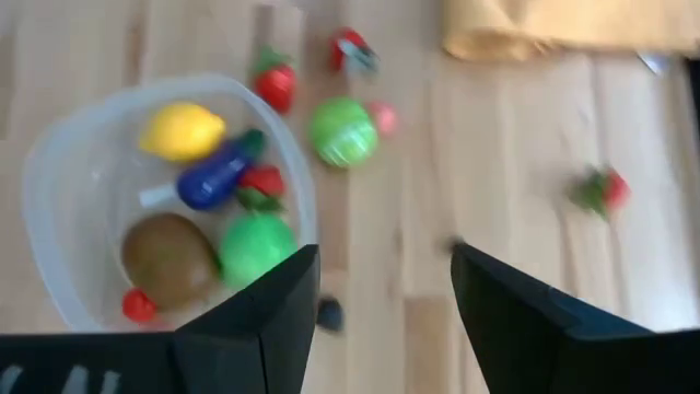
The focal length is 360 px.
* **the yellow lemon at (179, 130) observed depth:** 24.2 cm
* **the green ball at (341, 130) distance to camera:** 25.4 cm
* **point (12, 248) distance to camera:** 25.7 cm
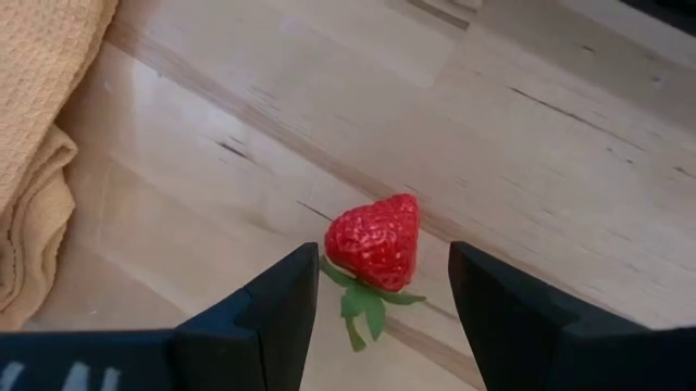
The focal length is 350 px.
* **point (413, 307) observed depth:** 13.4 cm
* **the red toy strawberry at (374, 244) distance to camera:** 11.3 cm
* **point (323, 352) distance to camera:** 14.3 cm
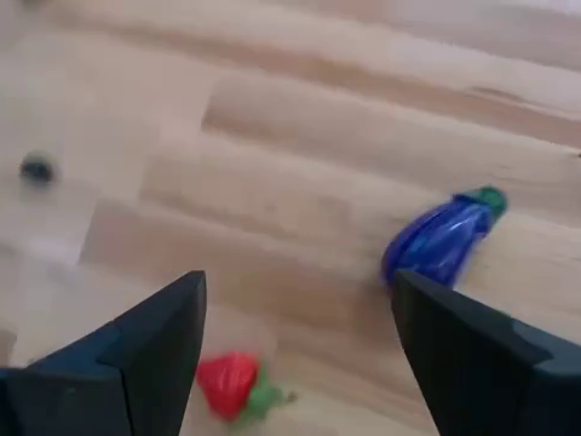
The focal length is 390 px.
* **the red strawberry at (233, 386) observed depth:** 17.6 cm
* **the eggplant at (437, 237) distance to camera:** 18.8 cm
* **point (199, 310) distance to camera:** 9.5 cm
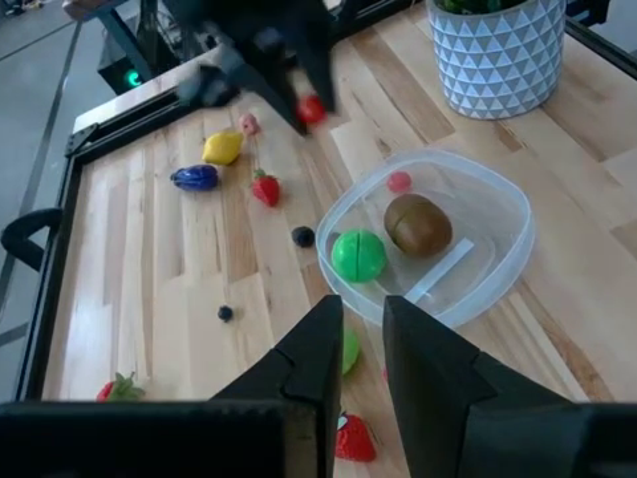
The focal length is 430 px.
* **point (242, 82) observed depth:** 33.9 cm
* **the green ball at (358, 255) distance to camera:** 37.4 cm
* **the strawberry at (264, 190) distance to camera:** 50.7 cm
